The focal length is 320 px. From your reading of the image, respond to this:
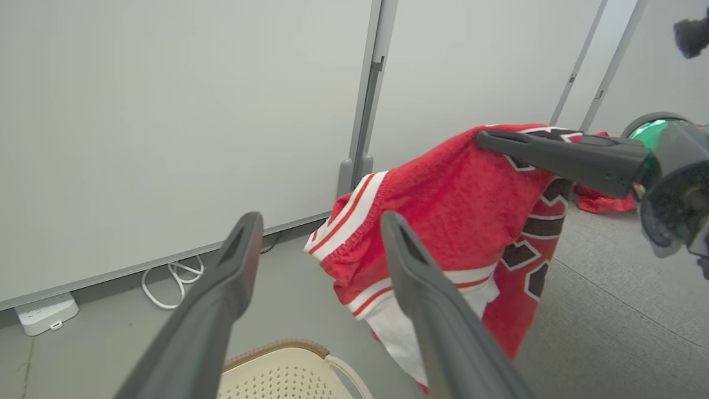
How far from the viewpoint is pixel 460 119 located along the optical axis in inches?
42.01

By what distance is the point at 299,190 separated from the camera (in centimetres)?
80.2

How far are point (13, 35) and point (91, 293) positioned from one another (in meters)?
0.52

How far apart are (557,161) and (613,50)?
1501 mm

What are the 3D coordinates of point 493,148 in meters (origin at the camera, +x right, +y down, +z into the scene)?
(0.079, -0.029, 0.186)

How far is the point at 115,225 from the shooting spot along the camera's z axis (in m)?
0.56

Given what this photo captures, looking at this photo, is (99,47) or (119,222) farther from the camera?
(119,222)

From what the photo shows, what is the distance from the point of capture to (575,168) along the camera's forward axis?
16.1cm

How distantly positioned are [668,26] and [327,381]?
5.077 ft

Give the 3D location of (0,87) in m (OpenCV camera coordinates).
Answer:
(-0.490, -0.156, 0.378)

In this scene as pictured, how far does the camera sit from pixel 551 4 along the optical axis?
1039 mm

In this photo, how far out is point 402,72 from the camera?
0.82 m

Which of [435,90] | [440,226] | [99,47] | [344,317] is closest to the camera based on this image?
[440,226]

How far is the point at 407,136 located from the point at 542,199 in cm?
79.2

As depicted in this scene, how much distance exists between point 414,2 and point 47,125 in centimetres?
76.2

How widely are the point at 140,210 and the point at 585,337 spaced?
725 millimetres

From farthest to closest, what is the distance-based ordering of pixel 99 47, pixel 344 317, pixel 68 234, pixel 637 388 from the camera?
pixel 344 317, pixel 68 234, pixel 99 47, pixel 637 388

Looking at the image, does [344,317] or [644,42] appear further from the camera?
[644,42]

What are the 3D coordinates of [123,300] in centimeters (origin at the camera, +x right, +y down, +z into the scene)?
(-50.1, 22.0, 64.0)

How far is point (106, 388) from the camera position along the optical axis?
48.6cm

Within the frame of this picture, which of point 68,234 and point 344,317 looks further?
point 344,317

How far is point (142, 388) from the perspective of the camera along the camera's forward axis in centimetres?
5.1

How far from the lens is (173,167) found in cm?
58.0
